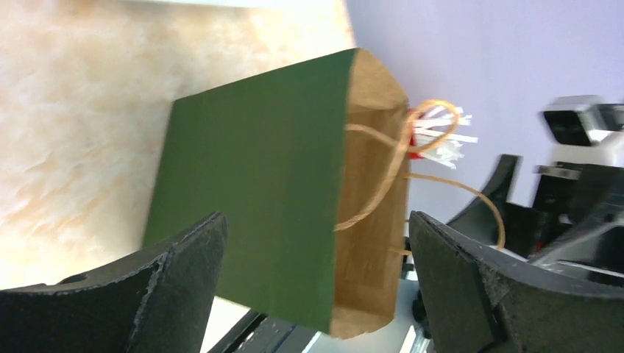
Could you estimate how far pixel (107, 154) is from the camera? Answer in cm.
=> 34.8 centimeters
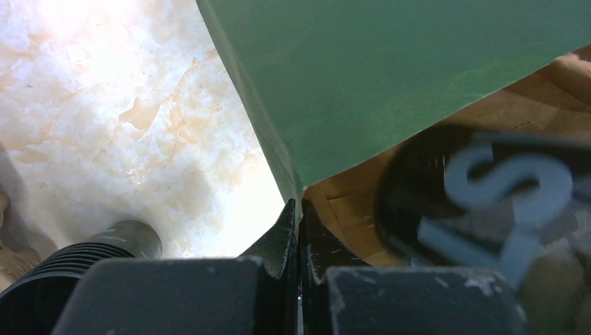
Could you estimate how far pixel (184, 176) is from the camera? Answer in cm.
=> 33.1 centimeters
